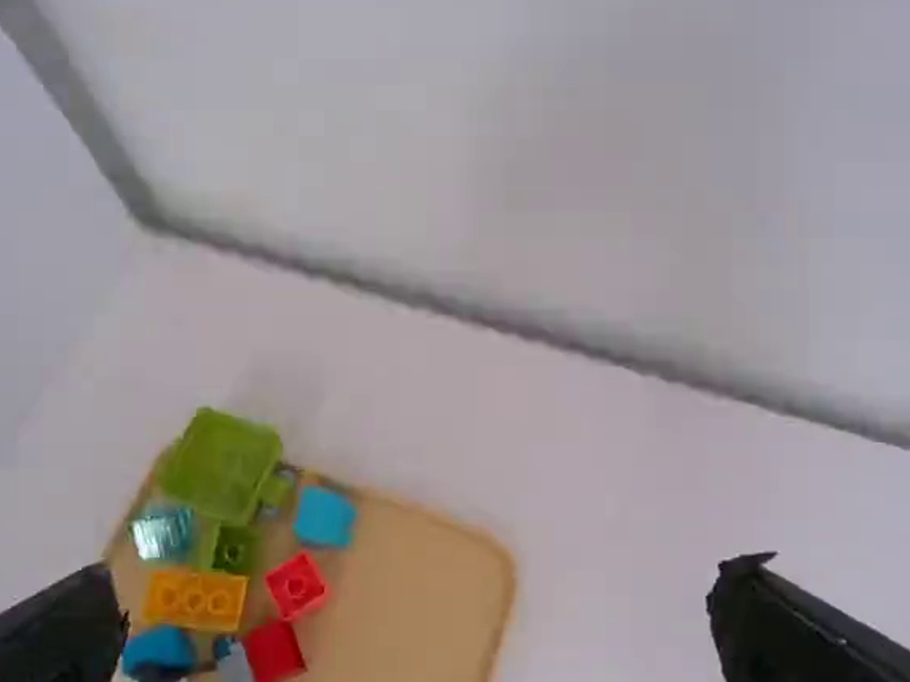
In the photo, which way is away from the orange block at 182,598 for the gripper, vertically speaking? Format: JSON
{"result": "up"}
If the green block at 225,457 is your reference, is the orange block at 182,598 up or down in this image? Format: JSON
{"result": "down"}
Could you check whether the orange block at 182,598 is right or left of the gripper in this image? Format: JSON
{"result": "left"}
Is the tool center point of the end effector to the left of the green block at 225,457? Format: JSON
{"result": false}
